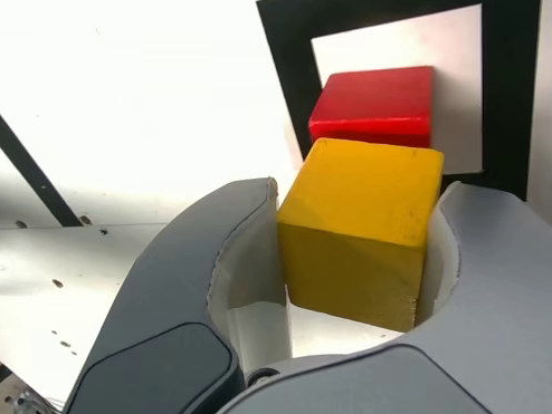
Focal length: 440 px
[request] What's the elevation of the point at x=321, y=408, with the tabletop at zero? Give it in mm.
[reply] 147 millimeters.
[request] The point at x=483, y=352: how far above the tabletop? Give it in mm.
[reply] 133 millimeters.
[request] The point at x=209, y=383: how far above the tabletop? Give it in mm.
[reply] 145 millimeters.
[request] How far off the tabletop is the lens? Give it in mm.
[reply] 173 millimeters.
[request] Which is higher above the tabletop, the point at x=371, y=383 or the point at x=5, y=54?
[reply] The point at x=371, y=383.
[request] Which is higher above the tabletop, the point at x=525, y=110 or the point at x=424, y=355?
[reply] The point at x=424, y=355.
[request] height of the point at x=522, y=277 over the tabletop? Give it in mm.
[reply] 115 millimeters.
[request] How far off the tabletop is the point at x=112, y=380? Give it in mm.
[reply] 148 millimeters.
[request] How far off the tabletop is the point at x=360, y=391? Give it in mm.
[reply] 143 millimeters.
